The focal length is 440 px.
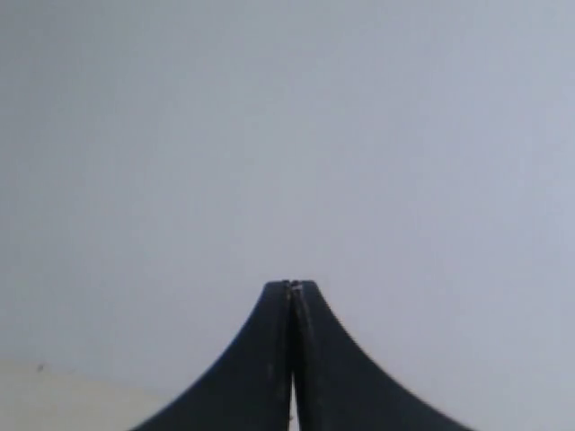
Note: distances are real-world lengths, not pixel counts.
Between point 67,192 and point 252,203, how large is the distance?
25.1 centimetres

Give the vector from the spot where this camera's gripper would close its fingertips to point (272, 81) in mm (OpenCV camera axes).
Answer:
(-19, -183, 463)

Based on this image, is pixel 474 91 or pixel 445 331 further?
pixel 445 331

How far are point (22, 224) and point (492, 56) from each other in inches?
26.18

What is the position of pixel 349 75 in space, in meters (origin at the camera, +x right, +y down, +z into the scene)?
(0.084, -0.157, 0.582)

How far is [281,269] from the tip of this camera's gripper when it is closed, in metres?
0.518

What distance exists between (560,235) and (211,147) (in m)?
0.502

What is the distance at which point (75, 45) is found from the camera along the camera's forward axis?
56.9 centimetres

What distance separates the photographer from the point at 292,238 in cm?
62.4

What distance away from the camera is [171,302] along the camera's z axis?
0.638 metres

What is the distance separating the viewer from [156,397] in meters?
0.659

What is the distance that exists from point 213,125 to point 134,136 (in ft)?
0.350

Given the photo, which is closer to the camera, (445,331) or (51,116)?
(51,116)

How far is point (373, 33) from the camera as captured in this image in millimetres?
565

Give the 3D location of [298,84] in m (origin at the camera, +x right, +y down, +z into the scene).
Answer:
(0.017, -0.146, 0.584)

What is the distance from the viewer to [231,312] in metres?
0.644

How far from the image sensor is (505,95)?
0.589 metres

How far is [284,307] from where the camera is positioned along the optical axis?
9.9cm

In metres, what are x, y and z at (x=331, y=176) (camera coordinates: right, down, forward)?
(0.062, -0.027, 0.608)

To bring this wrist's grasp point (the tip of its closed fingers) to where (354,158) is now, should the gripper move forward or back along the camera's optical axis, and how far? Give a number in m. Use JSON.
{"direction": "forward", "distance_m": 0.484}

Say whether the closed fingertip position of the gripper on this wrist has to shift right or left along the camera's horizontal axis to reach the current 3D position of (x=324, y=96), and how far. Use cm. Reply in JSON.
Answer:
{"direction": "right", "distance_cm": 5.0}

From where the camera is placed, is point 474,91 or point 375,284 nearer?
point 474,91

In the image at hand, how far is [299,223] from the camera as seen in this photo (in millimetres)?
620

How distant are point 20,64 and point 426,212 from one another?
57.0 cm

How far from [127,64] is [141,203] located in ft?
0.605
